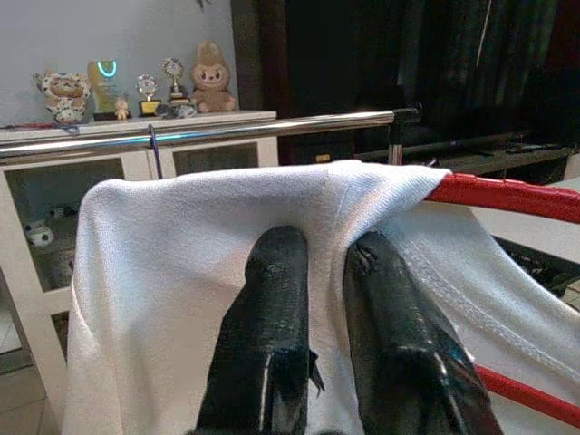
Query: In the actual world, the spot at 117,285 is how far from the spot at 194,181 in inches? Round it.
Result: 2 inches
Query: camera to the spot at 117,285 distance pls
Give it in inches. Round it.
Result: 4 inches
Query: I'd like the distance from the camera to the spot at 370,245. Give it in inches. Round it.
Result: 3 inches
